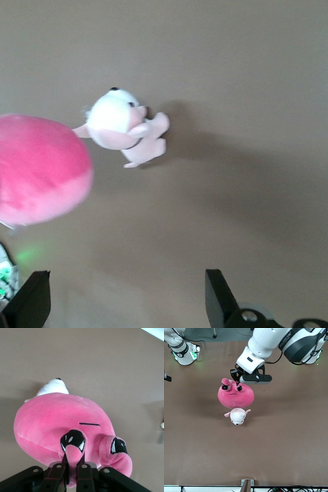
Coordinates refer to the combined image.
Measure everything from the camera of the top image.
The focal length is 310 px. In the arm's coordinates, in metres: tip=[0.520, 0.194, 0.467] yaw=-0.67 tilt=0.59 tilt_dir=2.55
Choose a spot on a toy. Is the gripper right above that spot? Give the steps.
Toy: pixel (27, 170)
Spot straight below the gripper: (282, 164)
Error right in the image ≈ -0.202 m
Error up in the image ≈ 0.029 m
Image right, in the arm's axes = (cos(yaw), sin(yaw)) = (cos(-0.67), sin(-0.67)) = (0.784, -0.621)
Image up, in the arm's axes = (-sin(yaw), cos(yaw)) = (0.621, 0.784)
Move = error right · image right + error up · image up = -0.202 · (0.784, -0.621) + 0.029 · (0.621, 0.784) = (-0.140, 0.148) m
Goal = tip + move = (0.520, 0.194) + (-0.140, 0.148) = (0.380, 0.342) m
Length of the move = √((-0.140)² + 0.148²) = 0.204 m
Lined up (within 0.02 m)? 0.204 ≥ 0.02, so no
